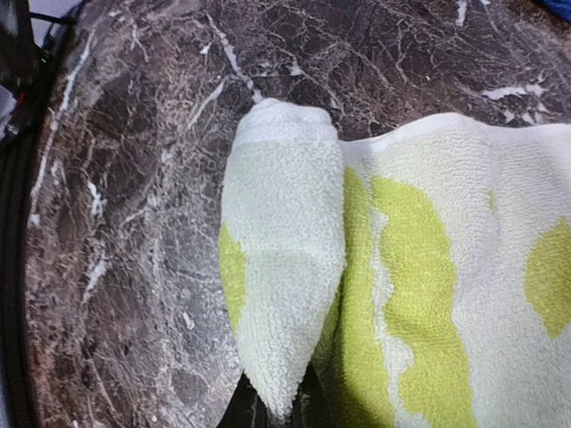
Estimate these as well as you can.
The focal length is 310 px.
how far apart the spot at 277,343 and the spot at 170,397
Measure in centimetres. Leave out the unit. 7.7
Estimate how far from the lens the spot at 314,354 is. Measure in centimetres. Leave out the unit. 8.0
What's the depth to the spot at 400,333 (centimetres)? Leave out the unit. 7.5
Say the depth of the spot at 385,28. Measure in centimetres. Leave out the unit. 14.2
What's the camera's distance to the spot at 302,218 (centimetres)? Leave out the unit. 8.1
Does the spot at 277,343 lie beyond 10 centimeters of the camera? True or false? false
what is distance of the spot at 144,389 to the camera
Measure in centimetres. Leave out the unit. 11.5
